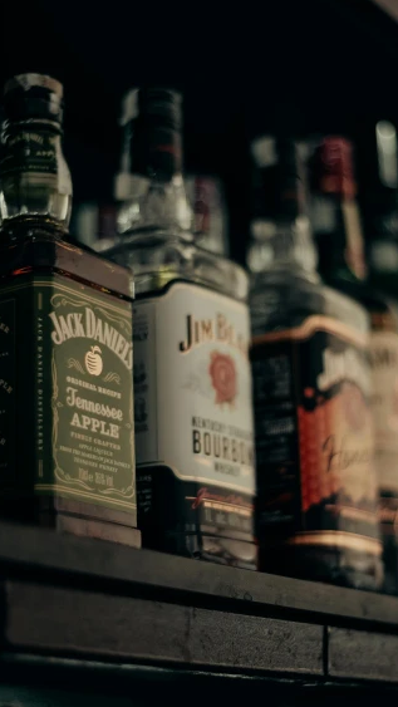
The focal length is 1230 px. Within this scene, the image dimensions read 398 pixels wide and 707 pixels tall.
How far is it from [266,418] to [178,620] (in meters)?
0.25

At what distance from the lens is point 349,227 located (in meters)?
1.13

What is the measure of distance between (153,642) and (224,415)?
0.20 m

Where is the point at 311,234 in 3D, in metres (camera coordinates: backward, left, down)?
(-1.13, -0.10, -0.11)

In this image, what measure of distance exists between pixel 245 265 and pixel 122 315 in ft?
1.90

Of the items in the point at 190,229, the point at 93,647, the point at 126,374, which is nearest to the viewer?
the point at 93,647

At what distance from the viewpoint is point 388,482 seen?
1040mm

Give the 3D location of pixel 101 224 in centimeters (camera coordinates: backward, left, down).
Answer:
(-112, 9, -12)

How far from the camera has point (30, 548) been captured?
614 millimetres

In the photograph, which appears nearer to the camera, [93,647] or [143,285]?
[93,647]

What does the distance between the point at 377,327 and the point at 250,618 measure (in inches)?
15.0

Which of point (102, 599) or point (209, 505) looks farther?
point (209, 505)

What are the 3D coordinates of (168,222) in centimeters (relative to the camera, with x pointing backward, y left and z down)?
(-90, 2, -9)

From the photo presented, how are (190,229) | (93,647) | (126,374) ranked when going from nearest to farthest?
(93,647)
(126,374)
(190,229)

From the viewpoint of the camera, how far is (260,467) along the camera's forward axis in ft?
3.03

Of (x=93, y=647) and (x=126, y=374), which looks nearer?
(x=93, y=647)

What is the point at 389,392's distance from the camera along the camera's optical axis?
1.06 meters

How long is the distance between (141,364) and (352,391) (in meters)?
0.20

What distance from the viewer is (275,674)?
79cm

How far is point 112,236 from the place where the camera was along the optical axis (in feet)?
3.58

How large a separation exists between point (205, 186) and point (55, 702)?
445 millimetres

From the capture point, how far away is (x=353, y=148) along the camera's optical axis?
1317mm

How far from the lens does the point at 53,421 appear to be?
70 centimetres
